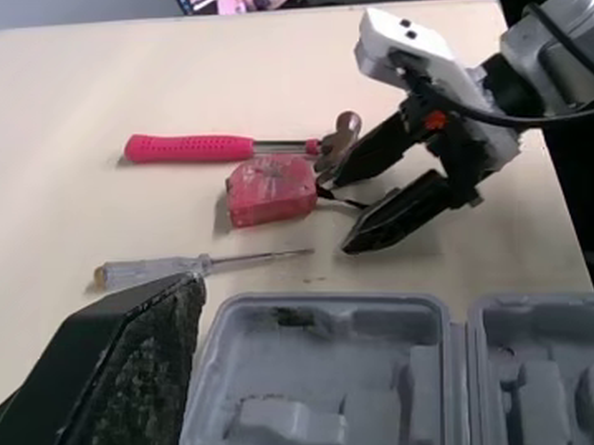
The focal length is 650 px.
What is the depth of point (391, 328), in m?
0.326
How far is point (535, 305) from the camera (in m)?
0.313
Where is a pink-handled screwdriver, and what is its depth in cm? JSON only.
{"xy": [144, 148], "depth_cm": 47.0}
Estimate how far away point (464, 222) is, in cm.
39.9
